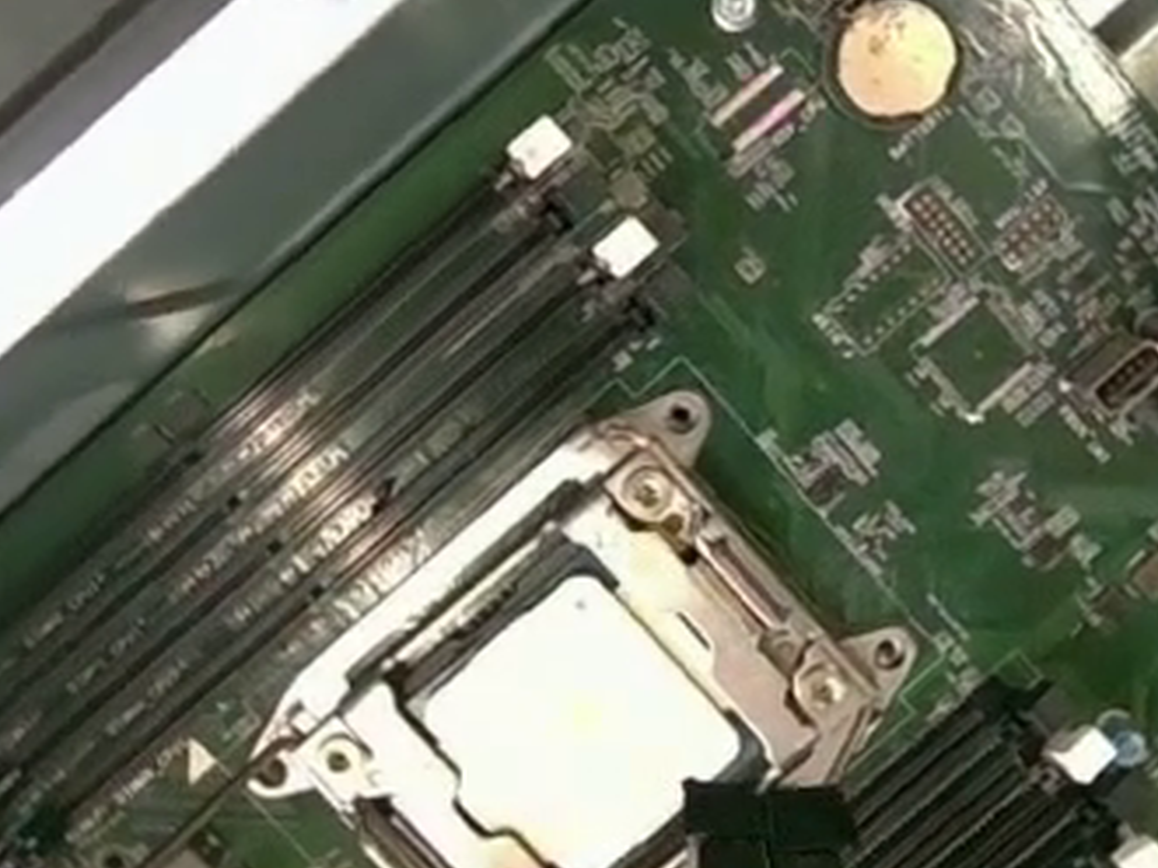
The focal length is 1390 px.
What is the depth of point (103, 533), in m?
0.236
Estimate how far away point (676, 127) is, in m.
0.237
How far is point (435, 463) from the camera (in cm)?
23.8
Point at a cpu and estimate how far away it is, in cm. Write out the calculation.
Location: (575, 729)
Edge pixels: (487, 642), (658, 832)
Apparent span = √((658 - 487)² + (832 - 642)²) = 256 px
Physical span ≈ 4.5 cm
Depth = focal length × physical span / apparent span = 1390 × 4.5 / 256 = 24.4 cm
